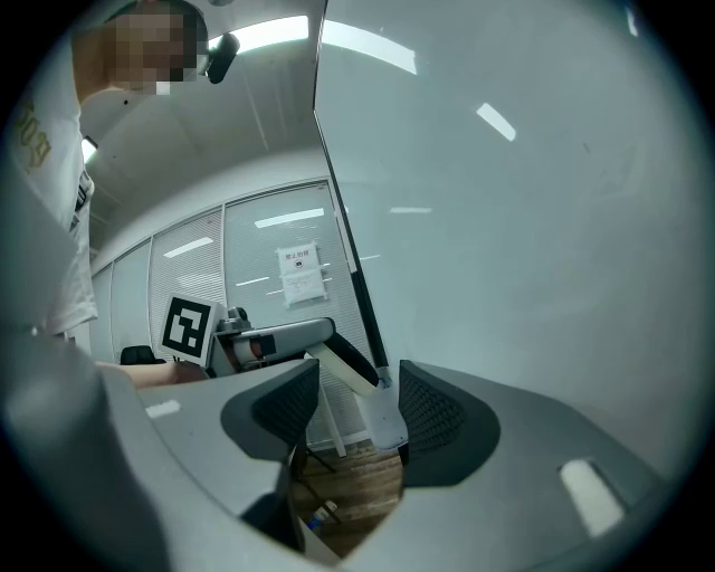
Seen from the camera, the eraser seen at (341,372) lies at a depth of 0.17 m.
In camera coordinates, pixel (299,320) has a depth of 1.22 m.
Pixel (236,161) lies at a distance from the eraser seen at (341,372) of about 2.34 m.
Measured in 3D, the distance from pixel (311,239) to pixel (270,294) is 0.55 m.
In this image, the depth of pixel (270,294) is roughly 1.23 m.
